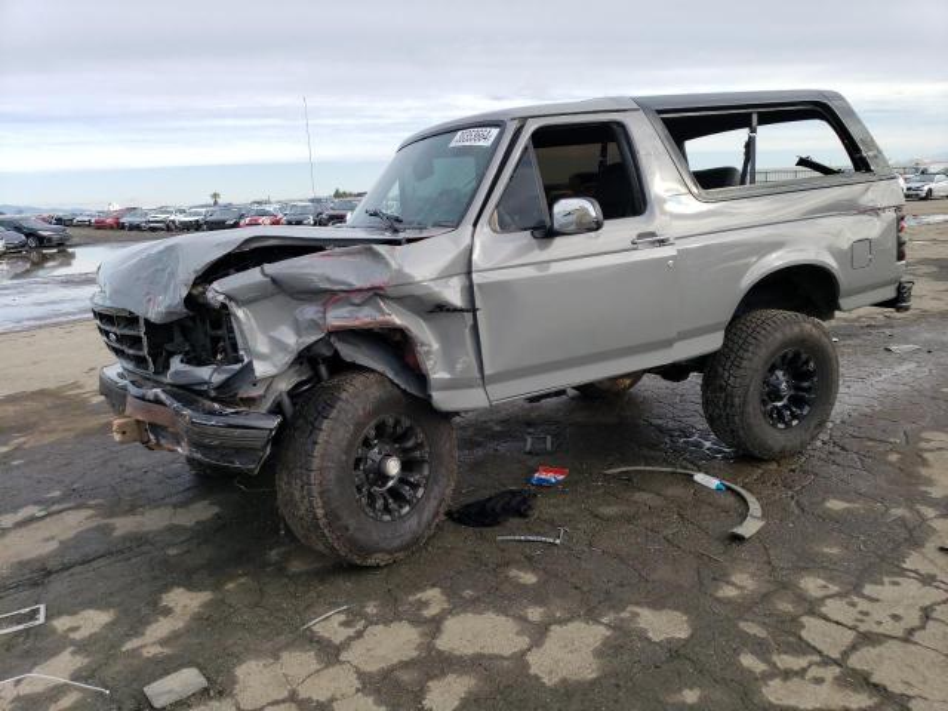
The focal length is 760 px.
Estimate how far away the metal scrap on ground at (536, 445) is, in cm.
547.3
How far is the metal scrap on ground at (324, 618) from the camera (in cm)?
333.6
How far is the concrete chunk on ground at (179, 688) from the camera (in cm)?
286.1
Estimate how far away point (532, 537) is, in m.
3.934
